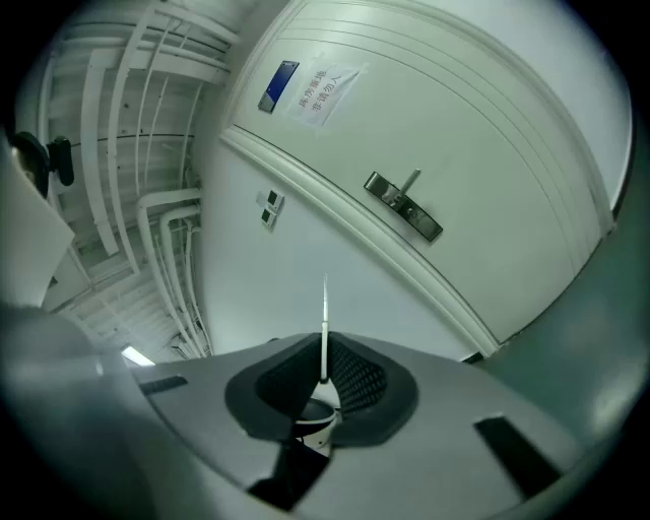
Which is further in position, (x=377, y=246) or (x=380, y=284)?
(x=380, y=284)

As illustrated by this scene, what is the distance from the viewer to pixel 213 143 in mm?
764

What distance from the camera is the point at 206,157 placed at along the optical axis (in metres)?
0.835

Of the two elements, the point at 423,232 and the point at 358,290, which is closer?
the point at 423,232

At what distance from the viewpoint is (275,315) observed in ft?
3.484

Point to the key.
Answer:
[324, 324]

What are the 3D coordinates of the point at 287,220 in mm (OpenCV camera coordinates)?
(-192, -186, 739)

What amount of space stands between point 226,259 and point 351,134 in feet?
3.861

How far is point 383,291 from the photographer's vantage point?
66.7 centimetres

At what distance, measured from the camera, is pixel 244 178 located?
2.483 ft

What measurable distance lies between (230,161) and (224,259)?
2.399ft

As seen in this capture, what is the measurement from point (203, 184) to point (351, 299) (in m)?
1.349

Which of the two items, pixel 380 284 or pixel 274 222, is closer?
pixel 380 284

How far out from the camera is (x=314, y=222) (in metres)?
0.685

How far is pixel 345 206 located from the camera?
0.593 m

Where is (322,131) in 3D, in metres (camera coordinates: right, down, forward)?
(-0.017, -0.510, 0.514)

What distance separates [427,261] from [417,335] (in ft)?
1.326

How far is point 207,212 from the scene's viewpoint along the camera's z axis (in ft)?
3.355
